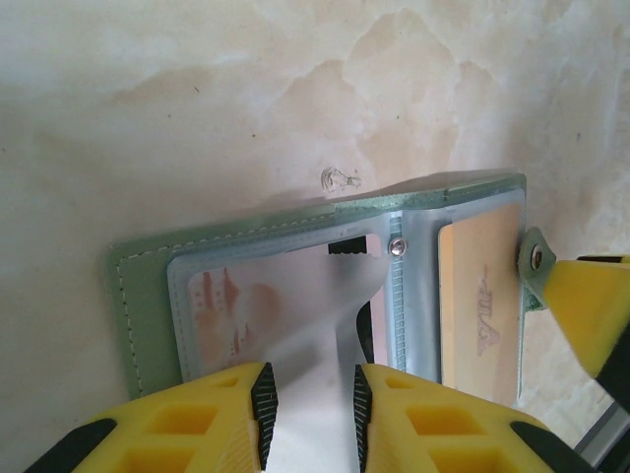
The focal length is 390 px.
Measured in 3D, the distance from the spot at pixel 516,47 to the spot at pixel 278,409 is 15cm.
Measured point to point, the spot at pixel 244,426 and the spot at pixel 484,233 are 10cm apart.
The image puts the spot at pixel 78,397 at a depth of 8cm.
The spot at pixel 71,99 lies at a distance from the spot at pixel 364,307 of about 9cm.
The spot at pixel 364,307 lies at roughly 11cm from the camera.
